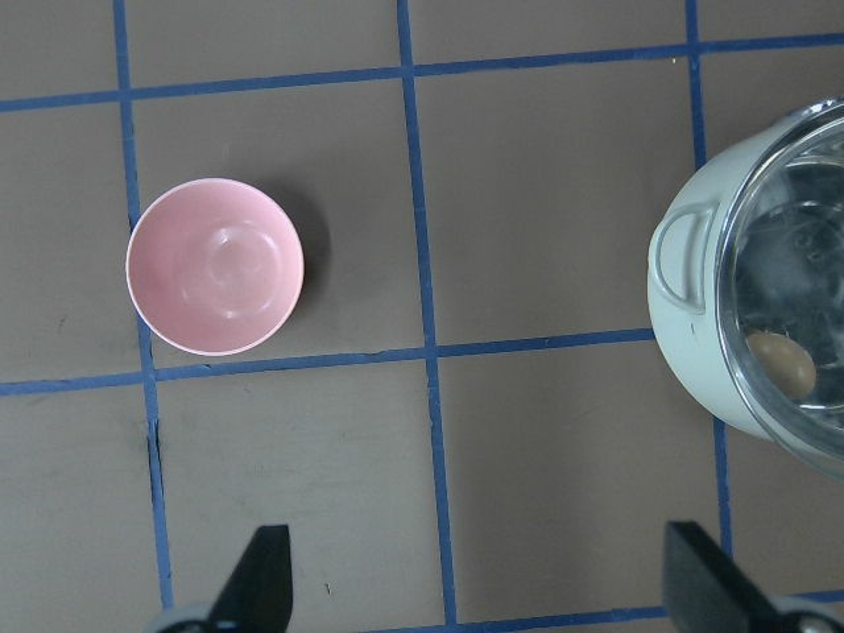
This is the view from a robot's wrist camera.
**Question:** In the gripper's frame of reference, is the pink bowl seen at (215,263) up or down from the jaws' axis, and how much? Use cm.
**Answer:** Move 6.6cm up.

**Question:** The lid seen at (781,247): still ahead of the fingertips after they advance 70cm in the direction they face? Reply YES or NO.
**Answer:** NO.

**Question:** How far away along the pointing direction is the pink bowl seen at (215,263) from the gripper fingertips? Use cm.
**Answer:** Something like 36.0cm.

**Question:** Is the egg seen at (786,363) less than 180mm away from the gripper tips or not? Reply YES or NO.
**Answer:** NO.

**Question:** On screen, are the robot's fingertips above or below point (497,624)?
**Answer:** The robot's fingertips appear above point (497,624) in the image.

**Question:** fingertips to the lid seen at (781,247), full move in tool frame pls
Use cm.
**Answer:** Move 27.0cm right, 7.9cm up and 33.3cm forward.

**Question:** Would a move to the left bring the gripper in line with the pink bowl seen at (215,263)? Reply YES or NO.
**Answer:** YES.

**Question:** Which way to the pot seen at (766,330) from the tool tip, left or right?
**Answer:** Right.

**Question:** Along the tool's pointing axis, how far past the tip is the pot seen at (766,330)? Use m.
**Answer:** 0.328m from the fingertips.

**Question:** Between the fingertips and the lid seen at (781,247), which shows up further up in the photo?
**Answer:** In the photo, the lid seen at (781,247) appears further up.

